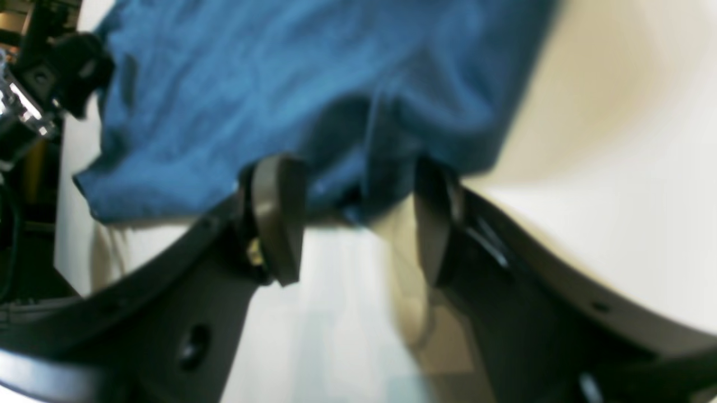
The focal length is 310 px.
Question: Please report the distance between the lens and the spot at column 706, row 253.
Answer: 7.9 cm

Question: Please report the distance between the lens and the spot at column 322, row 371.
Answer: 15.2 cm

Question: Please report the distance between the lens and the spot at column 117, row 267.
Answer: 31.4 cm

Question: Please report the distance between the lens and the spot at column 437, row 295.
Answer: 12.2 cm

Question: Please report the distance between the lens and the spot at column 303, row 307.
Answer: 16.4 cm

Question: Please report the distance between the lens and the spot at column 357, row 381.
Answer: 13.9 cm

